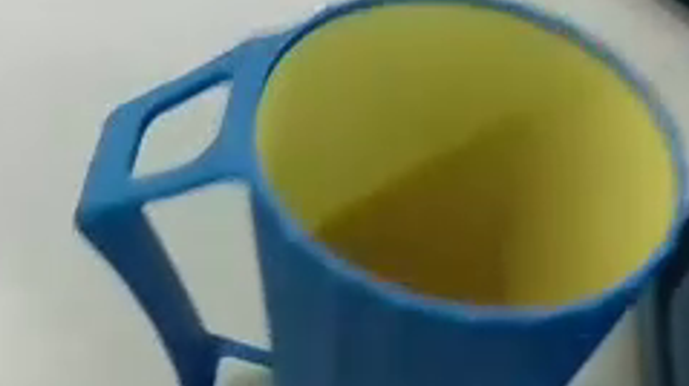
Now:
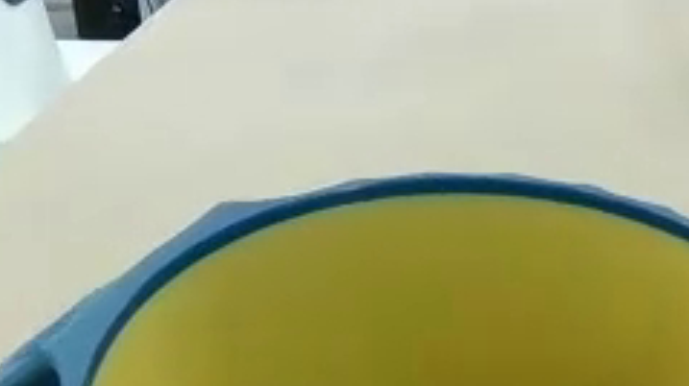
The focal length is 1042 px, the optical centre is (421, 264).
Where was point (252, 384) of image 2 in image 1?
[327, 81]
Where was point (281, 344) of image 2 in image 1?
[344, 57]
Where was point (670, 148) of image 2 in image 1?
out of view
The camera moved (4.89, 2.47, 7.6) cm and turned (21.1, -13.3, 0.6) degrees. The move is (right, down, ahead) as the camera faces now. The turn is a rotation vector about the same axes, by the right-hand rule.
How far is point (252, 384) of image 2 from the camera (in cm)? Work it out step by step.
In image 1: (327, 81)
Lens distortion: small
Corrected for the turn = (327, 81) rotated by (-21.1, 13.3, -0.6) degrees = (573, 471)
Disparity in x = 573 − 252 = 321 px
Pixels from centre = 573 − 421 = 152 px
Depth = (focal length × move right − pixels from centre × move ahead) / disparity = (1042 × 4.89 − 152 × 7.6) / 321 = (5095.38 − 1155.2) / 321 = 3940.18 / 321 = 12.3 cm
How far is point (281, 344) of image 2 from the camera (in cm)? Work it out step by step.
In image 1: (344, 57)
Lens distortion: small
Corrected for the turn = (344, 57) rotated by (-21.1, 13.3, -0.6) degrees = (590, 446)
Disparity in x = 590 − 281 = 309 px
Pixels from centre = 590 − 421 = 169 px
Depth = (focal length × move right − pixels from centre × move ahead) / disparity = (1042 × 4.89 − 169 × 7.6) / 309 = (5095.38 − 1284.4) / 309 = 3810.98 / 309 = 12.3 cm
